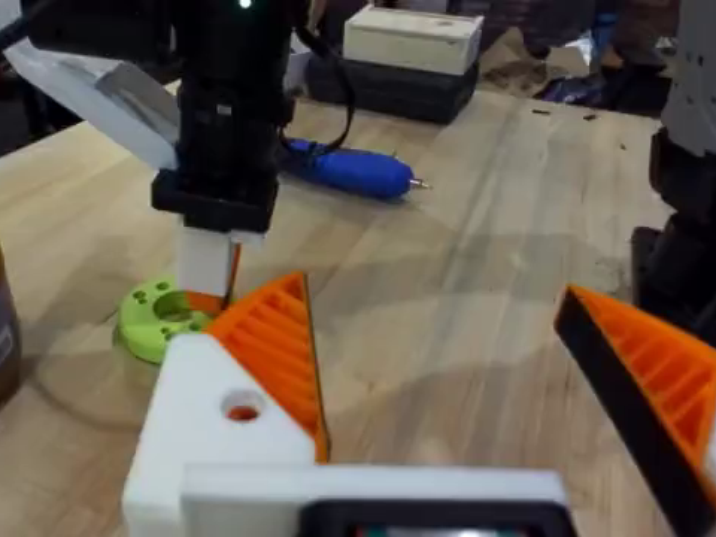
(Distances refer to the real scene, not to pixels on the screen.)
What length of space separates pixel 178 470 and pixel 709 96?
0.391m

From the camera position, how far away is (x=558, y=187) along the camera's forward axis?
66.3 cm

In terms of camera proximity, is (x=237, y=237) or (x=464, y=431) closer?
(x=237, y=237)

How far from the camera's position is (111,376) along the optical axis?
0.365m

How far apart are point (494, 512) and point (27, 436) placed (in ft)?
1.050

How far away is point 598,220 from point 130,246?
1.582 feet

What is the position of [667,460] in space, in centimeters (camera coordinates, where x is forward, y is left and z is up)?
(15.3, -8.2, -5.1)

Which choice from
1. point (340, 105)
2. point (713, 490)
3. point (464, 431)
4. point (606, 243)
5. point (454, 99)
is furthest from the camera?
point (340, 105)

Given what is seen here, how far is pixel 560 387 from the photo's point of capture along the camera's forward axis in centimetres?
39.9

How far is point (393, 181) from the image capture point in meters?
0.577

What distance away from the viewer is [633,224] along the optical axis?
0.600 m

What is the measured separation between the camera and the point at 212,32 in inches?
10.18

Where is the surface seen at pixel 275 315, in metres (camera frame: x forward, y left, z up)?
(0.167, 0.026, -0.015)

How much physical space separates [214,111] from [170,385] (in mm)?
188

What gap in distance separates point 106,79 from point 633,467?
0.387m

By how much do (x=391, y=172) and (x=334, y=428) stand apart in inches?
12.21

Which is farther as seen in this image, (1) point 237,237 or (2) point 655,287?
(2) point 655,287

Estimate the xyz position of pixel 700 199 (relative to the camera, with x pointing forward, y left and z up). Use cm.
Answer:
(39.4, -23.3, 4.7)

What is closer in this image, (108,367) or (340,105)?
(108,367)

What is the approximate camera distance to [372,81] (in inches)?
31.57

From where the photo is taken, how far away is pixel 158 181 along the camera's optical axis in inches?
11.44

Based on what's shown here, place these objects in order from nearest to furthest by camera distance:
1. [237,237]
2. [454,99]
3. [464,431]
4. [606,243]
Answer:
[237,237], [464,431], [606,243], [454,99]

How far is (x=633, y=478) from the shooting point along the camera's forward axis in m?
0.343
